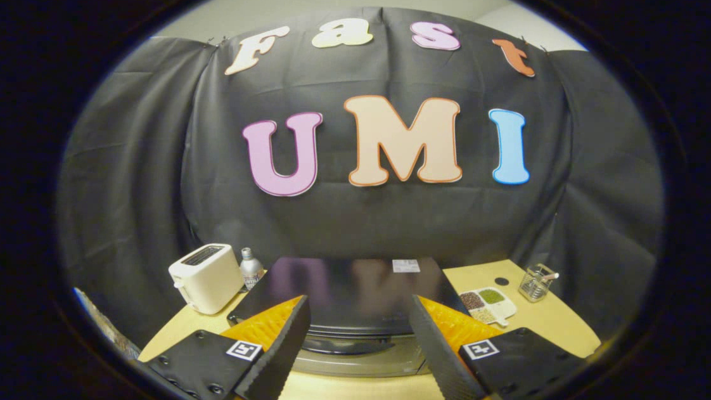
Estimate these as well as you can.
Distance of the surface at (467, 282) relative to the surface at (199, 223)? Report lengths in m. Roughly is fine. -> 1.06
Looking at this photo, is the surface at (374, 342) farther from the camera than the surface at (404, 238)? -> no
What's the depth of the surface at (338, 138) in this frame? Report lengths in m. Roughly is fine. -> 0.59
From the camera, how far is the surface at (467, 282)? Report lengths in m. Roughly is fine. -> 0.54
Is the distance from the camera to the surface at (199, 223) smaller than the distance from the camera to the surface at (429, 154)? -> no
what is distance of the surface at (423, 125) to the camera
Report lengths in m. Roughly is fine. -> 0.55
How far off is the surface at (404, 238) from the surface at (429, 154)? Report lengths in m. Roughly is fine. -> 0.31
